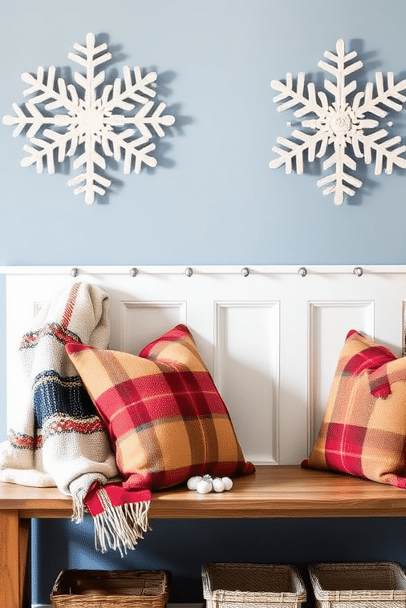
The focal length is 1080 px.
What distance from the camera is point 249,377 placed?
9.97 ft

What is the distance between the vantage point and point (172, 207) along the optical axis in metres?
3.04

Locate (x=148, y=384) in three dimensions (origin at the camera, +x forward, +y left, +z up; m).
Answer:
(2.75, 0.14, -0.21)

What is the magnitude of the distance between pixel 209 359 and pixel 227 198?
456 mm

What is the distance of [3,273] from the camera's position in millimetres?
3013

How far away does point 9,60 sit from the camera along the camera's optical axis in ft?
9.96

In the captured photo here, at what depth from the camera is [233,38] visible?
9.92 ft

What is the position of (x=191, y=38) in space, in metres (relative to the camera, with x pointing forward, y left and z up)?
(3.03, 0.03, 0.74)

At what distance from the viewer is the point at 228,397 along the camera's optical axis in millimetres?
3038

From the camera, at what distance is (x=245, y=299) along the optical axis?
9.92 ft

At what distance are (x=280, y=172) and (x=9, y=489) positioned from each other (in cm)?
114

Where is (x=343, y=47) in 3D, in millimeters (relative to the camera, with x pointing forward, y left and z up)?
(3005, -391, 710)

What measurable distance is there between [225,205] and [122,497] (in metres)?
0.90

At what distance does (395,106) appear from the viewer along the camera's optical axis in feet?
9.88

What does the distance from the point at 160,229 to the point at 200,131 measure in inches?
11.6

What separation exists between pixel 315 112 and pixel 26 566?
1473 mm

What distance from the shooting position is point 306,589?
2989mm

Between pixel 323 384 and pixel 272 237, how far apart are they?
442 mm
